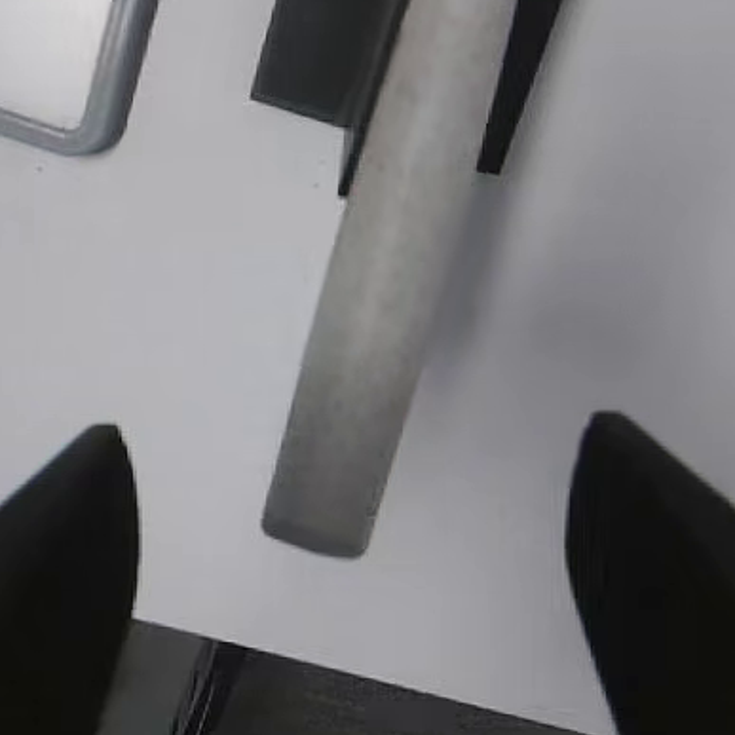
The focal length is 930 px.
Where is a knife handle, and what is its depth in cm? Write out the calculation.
Pixel: (394, 244)
Opposite edges: (347, 193), (462, 227)
Size in pixels = √((462 − 347)² + (227 − 193)²) = 120 px
Real size ≈ 1.9 cm
Depth = focal length × real size / size in pixels = 930 × 1.9 / 120 = 14.7 cm
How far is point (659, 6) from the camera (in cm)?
26.8
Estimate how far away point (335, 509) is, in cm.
14.7
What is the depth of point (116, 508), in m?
0.109
